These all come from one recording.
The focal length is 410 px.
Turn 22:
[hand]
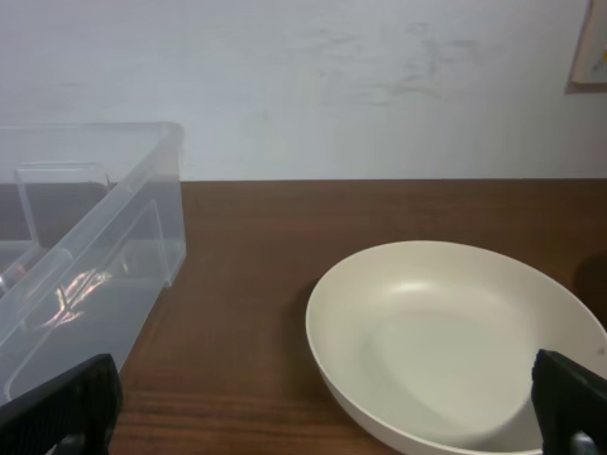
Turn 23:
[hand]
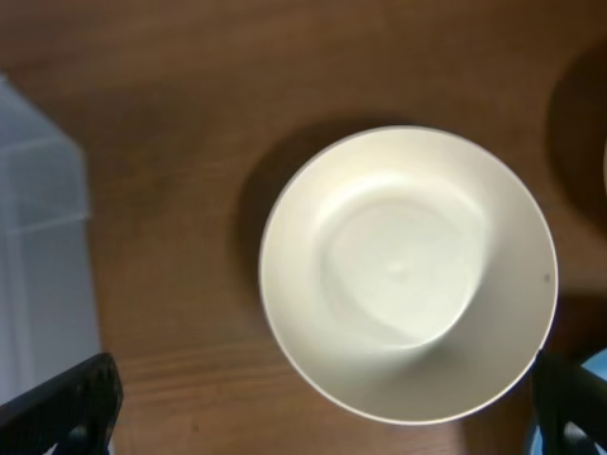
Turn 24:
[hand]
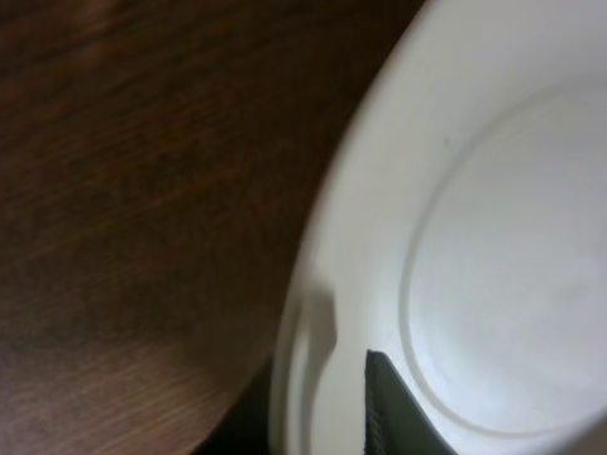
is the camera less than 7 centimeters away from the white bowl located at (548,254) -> Nope
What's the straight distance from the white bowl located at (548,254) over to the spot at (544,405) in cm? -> 5.2 centimeters
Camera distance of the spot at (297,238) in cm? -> 10.2 centimeters
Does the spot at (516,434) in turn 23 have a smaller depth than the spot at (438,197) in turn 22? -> Yep
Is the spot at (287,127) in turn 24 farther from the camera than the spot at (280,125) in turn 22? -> Nope
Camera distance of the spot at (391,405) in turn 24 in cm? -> 6.8 centimeters
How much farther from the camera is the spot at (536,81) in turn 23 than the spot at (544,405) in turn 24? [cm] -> 21.9 centimeters
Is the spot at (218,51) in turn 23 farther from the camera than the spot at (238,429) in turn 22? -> Yep
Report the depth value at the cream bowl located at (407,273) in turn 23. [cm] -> 32.2 centimeters
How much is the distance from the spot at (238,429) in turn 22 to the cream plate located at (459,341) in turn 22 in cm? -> 18.3 centimeters
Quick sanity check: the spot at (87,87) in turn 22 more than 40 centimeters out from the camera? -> Yep
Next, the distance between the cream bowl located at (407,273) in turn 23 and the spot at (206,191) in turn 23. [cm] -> 17.8 centimeters
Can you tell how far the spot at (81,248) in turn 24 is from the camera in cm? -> 9.2 centimeters
